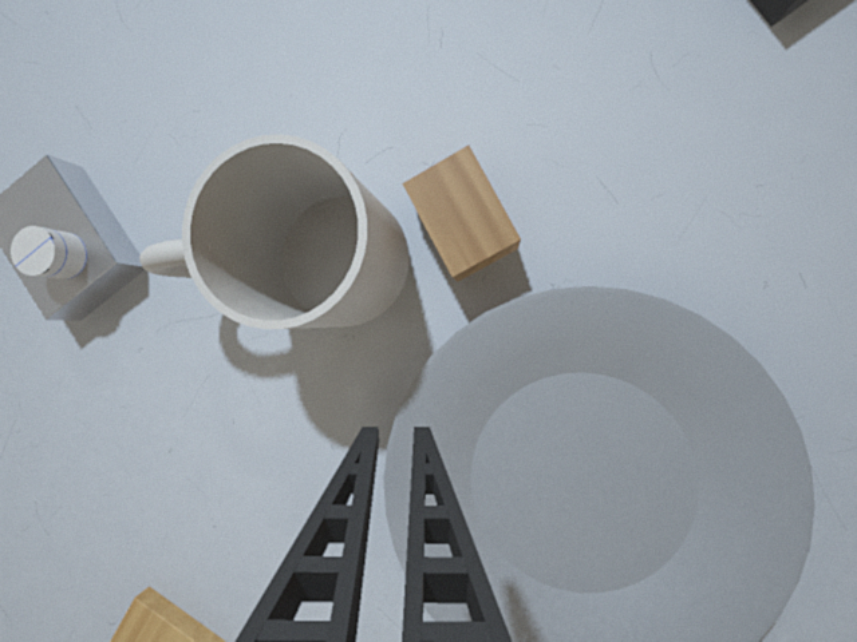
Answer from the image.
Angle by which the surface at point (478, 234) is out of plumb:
90°
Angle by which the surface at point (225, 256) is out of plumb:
0°
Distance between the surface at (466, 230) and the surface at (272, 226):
9.2 centimeters
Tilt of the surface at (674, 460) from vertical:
90°
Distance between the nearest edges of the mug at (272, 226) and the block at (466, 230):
1.2 centimeters
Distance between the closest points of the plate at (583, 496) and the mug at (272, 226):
3.3 centimeters
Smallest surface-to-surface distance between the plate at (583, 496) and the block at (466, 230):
2.0 centimeters
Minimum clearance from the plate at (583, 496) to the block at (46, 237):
15.6 centimeters
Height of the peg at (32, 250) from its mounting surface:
1.9 centimeters
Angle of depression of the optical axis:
82°
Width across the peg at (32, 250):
2.3 centimeters
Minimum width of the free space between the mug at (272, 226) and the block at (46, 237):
4.1 centimeters
